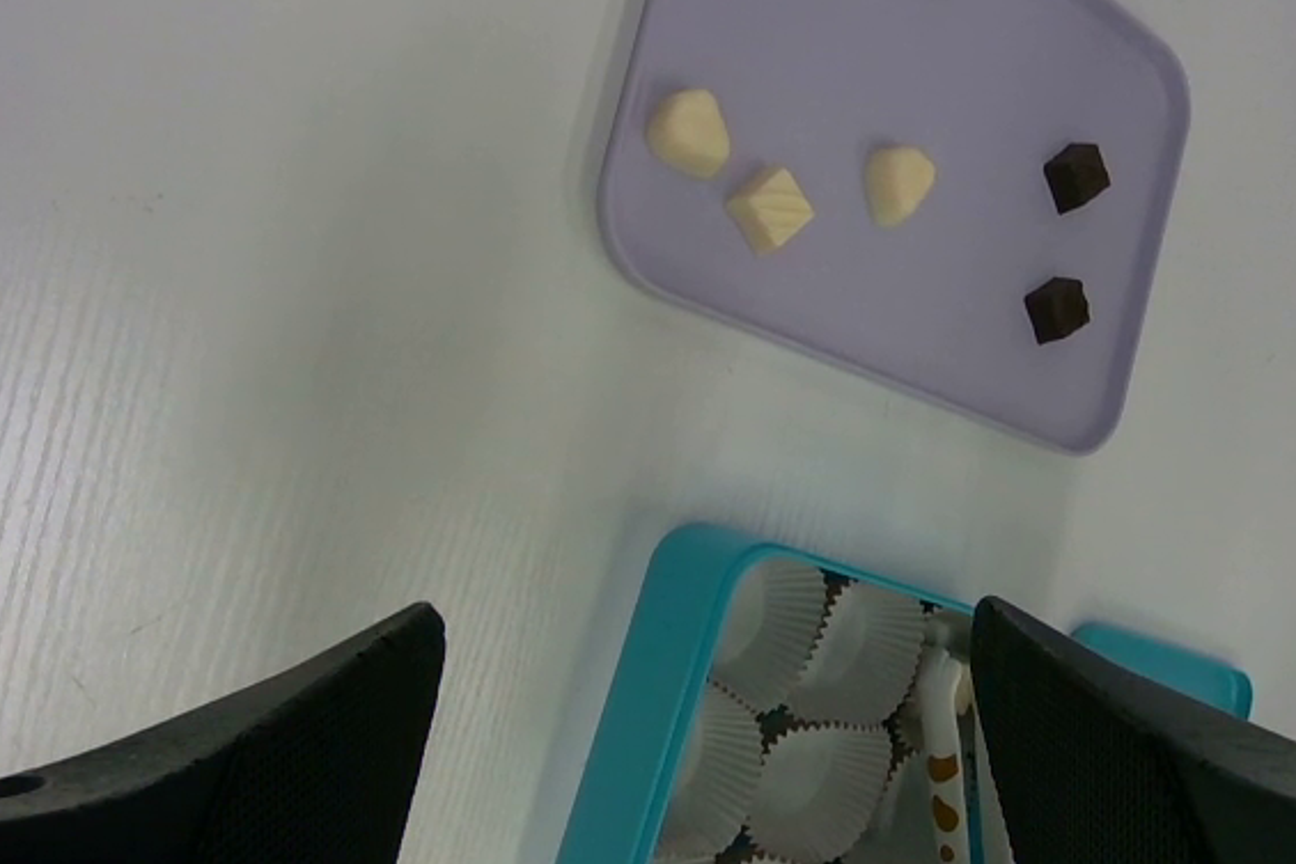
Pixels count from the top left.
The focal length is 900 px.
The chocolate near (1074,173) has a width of 28 mm.
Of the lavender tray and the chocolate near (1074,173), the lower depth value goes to the lavender tray.
